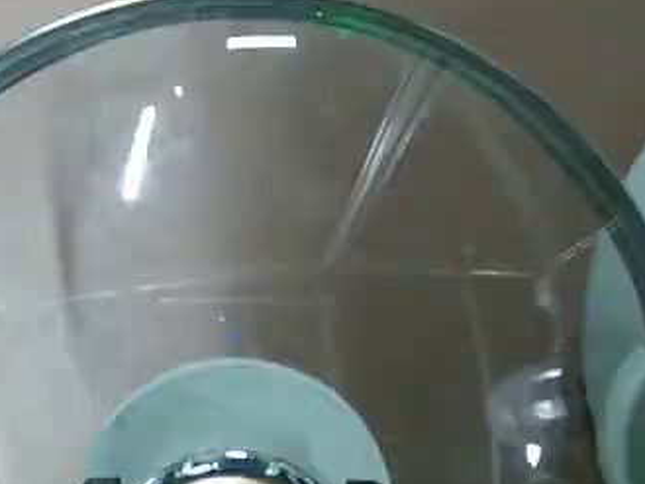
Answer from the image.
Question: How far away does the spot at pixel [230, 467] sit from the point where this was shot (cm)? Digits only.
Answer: 13.1

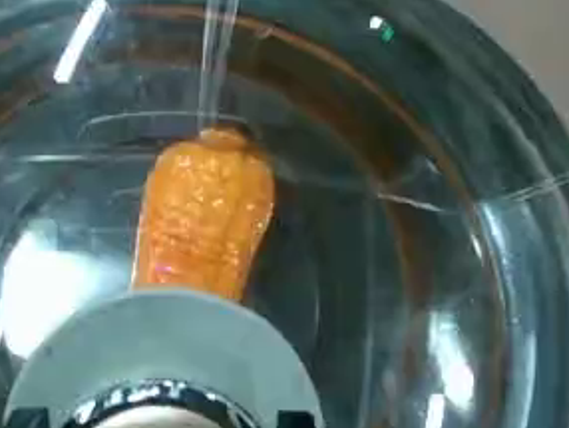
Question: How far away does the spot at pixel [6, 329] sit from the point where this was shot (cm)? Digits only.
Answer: 28.2

